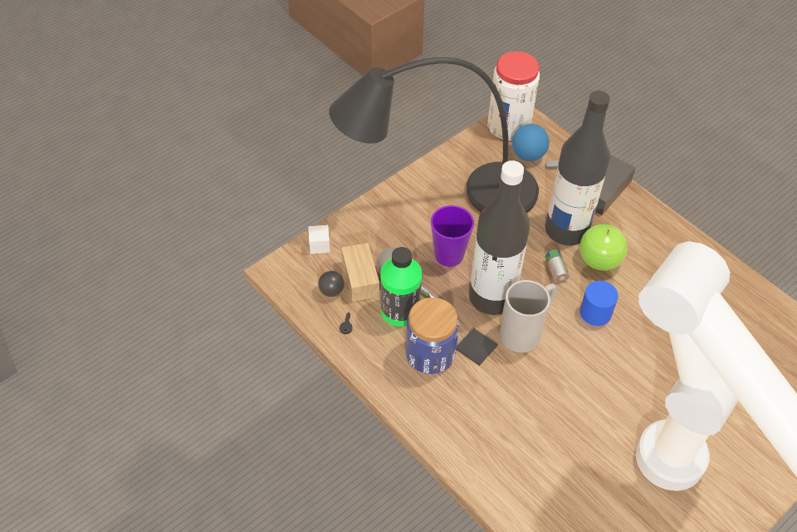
what is distance between the cylinder at 598,302 and the surface at 648,176
A: 271 cm
B: 160 cm
=> B
Determine whether the battery at 557,266 or the surface at 216,485 is closer to the camera.
A: the battery at 557,266
B: the surface at 216,485
=> A
is the jar at 514,91 further away than 70 cm from cam
A: No
B: Yes
=> B
How much farther away does the cylinder at 598,302 sit than the surface at 669,428?
A: 72 cm
B: 138 cm
C: 19 cm
D: 37 cm
=> C
